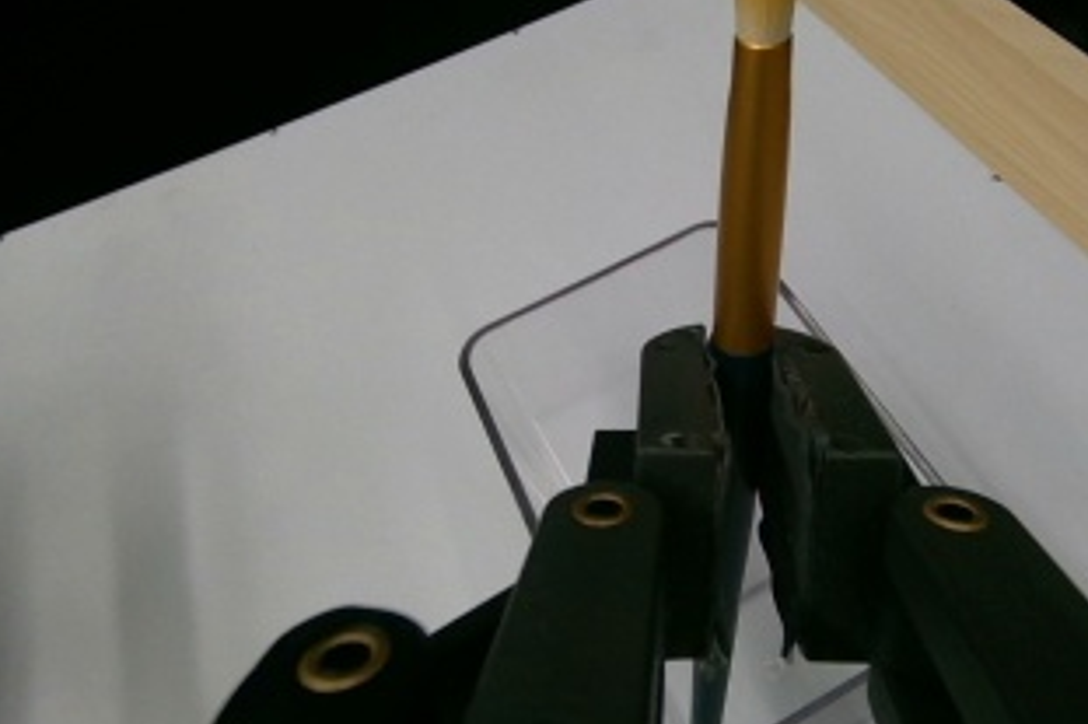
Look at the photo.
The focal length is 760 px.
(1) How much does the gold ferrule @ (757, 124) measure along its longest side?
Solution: Approximately 35 millimeters
